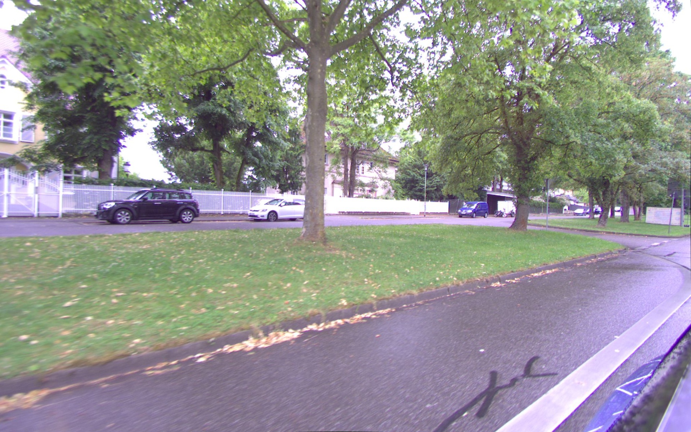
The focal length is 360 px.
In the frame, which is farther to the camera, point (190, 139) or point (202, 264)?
point (190, 139)

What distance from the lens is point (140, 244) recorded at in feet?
28.4

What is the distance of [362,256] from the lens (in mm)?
8553

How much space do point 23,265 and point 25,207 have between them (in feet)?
47.5

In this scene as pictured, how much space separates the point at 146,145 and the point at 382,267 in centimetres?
2337

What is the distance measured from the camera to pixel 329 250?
350 inches

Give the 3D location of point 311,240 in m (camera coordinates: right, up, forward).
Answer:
(-0.77, -0.72, 9.30)

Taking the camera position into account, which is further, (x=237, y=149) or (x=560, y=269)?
(x=237, y=149)

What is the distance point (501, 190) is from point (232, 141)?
169ft

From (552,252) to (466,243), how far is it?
2582 millimetres

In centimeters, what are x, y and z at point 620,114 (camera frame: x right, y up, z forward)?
(1302, 436, 1665)

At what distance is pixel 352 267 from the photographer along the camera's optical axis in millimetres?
7523

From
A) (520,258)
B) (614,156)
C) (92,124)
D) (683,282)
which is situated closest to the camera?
(683,282)

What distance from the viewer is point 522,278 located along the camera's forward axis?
27.7 ft

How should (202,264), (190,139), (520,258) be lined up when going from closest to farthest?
(202,264)
(520,258)
(190,139)

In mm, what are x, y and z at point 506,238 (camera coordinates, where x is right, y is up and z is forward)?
(6638, -1047, 14329)

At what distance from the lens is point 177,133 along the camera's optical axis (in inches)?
1016

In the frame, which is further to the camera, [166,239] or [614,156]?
[614,156]

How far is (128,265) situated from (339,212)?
24971 millimetres

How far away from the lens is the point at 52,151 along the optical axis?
20566mm

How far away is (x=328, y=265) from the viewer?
7596mm

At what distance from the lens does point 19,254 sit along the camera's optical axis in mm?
6718

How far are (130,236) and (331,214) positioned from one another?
21403 millimetres
